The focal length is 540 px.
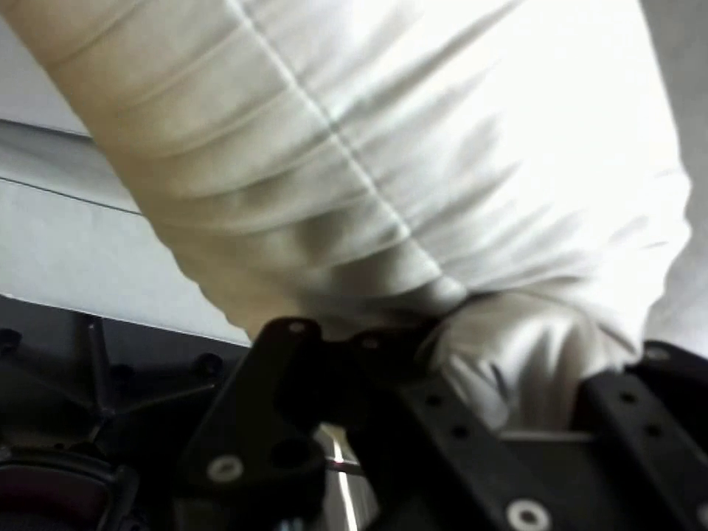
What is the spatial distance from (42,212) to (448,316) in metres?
0.70

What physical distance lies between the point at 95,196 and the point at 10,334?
3.886 ft

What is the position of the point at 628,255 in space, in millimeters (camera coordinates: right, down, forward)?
(68, -2, 131)

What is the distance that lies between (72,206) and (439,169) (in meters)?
0.68

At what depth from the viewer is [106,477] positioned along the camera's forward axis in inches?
53.79

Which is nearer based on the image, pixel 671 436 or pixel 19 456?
pixel 671 436

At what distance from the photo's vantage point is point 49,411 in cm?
186.5

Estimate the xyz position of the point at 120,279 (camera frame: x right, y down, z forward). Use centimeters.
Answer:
(-32.6, 1.9, 77.6)

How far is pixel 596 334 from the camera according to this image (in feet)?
0.38

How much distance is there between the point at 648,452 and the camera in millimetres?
81

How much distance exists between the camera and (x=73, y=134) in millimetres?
721

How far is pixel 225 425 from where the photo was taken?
0.313 ft

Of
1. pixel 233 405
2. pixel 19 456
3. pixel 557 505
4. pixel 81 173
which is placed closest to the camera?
pixel 557 505

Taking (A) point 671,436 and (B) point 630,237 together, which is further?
(B) point 630,237

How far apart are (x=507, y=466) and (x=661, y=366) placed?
58 millimetres

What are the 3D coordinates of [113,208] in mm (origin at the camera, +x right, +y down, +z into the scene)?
(-297, -71, 688)

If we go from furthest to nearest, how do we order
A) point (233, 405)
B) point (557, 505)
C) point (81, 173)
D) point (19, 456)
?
point (19, 456)
point (81, 173)
point (233, 405)
point (557, 505)

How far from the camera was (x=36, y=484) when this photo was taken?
1310 millimetres

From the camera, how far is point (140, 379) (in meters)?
1.77

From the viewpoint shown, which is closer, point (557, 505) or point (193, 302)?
point (557, 505)

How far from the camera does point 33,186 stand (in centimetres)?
67.3

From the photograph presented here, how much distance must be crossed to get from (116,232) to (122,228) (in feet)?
0.04

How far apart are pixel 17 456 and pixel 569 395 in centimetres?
153.9
